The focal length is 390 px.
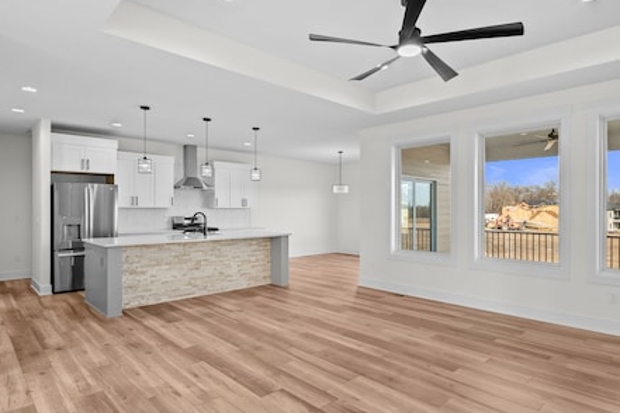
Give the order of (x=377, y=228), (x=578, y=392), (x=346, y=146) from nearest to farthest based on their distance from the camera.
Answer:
(x=578, y=392)
(x=377, y=228)
(x=346, y=146)

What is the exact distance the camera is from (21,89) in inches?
180

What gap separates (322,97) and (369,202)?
219cm

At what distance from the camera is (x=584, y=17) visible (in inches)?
124

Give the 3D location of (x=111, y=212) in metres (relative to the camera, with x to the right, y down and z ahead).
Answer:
(-3.28, 0.11, 6.68)

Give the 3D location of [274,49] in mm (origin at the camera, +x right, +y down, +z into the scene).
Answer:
(-342, -1570, 3972)

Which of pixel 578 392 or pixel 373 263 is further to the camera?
pixel 373 263

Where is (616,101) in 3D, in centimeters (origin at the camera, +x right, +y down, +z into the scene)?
(311, -106, 381)

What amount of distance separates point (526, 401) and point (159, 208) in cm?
726

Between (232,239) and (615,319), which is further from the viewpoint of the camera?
(232,239)

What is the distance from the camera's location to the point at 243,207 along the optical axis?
9145 millimetres

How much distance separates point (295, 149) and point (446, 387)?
6750 millimetres

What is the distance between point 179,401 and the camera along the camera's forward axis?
2.60m

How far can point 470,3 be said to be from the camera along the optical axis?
2976 mm

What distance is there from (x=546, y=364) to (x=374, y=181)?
3651 mm

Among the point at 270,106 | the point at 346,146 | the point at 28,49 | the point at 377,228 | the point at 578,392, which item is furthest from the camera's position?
the point at 346,146

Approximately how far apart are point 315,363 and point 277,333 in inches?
33.5

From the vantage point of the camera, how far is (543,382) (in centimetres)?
275

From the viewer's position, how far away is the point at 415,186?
7.56 m

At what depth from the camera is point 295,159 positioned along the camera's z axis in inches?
414

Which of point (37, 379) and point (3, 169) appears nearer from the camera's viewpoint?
point (37, 379)

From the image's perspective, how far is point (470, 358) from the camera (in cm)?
322

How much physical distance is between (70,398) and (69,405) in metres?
0.10
